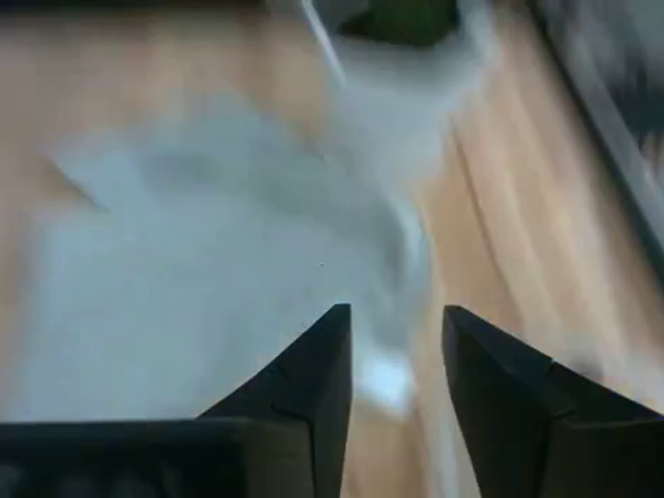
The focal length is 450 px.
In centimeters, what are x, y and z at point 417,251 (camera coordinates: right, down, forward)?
(6.8, 0.2, 35.0)

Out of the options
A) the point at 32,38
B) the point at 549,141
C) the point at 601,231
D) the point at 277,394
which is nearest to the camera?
the point at 277,394

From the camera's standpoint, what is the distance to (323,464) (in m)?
0.070

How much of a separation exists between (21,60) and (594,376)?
603 mm

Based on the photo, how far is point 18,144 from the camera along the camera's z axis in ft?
1.394

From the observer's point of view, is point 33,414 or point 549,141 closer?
point 33,414

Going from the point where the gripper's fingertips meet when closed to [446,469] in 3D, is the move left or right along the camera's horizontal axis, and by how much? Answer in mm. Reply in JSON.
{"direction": "right", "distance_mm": 57}

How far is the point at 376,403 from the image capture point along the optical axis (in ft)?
1.022

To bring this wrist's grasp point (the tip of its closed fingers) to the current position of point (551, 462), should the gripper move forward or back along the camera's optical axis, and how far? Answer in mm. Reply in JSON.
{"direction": "back", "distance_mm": 52}

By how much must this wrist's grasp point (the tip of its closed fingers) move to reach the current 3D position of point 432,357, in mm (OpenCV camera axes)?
(55, 62, 217)

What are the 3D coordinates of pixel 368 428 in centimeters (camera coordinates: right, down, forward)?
(2.6, 12.2, 30.5)

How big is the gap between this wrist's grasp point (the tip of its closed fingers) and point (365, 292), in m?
0.236

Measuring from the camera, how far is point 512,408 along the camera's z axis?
2.61 inches

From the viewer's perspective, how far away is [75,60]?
1.559 feet

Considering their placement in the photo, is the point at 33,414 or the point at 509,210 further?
the point at 509,210

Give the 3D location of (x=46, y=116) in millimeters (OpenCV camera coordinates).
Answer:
(-267, -124, 439)

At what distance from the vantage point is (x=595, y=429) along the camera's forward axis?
0.153 ft

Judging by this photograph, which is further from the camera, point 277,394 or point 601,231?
point 601,231

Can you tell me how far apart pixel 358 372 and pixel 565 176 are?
0.261 metres

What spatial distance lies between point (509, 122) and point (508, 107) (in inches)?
0.81

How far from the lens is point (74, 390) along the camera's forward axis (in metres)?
0.321

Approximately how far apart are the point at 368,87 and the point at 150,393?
1.014 feet

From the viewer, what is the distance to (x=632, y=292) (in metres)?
0.343

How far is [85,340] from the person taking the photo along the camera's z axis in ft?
1.105

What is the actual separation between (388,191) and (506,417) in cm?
29.7

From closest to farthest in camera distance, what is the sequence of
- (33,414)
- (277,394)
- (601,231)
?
(277,394)
(33,414)
(601,231)

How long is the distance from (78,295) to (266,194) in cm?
16.2
